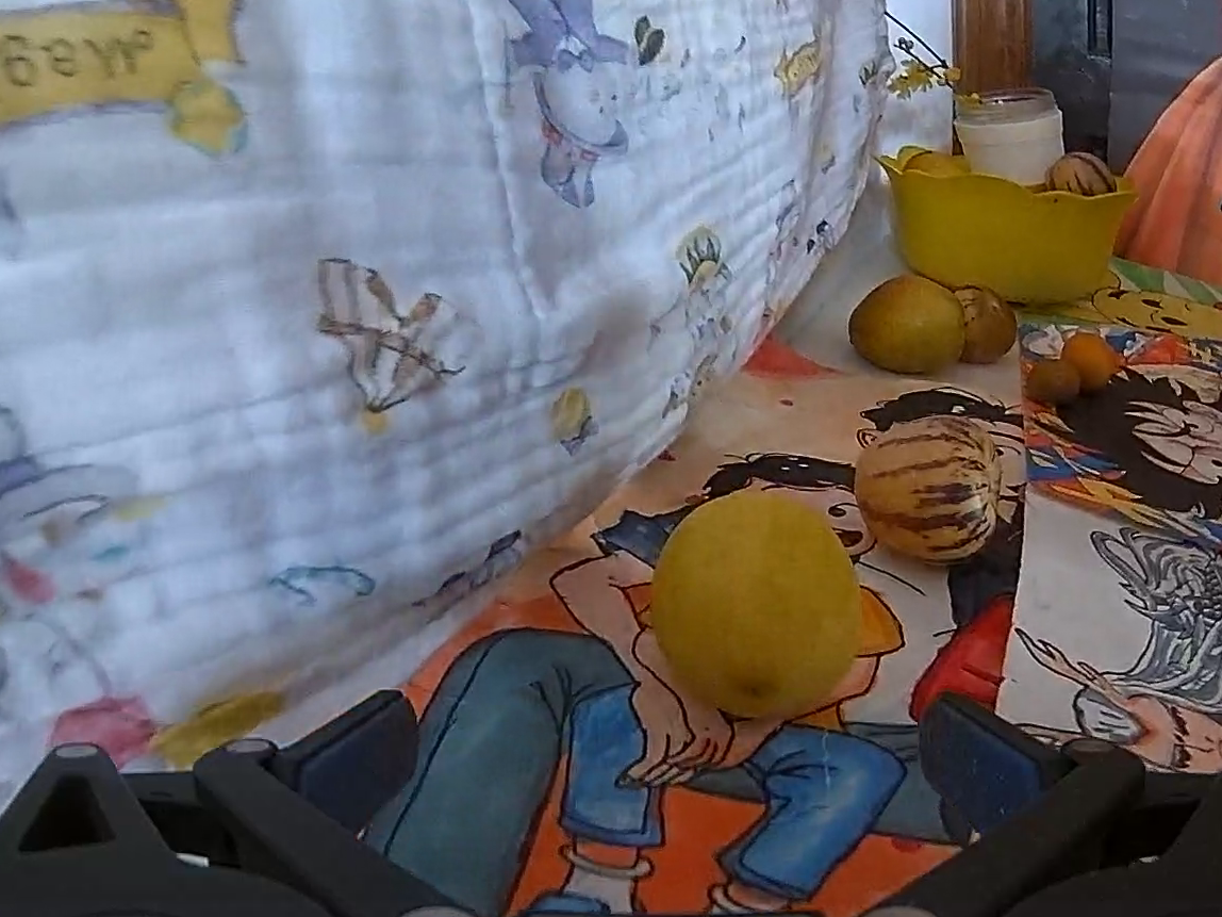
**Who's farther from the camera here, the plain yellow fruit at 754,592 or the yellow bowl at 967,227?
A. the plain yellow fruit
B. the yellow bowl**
B.

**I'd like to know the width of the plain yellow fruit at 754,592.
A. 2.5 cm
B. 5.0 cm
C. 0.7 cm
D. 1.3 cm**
B.

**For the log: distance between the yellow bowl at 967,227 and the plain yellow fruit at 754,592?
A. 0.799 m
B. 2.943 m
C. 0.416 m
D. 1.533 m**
C.

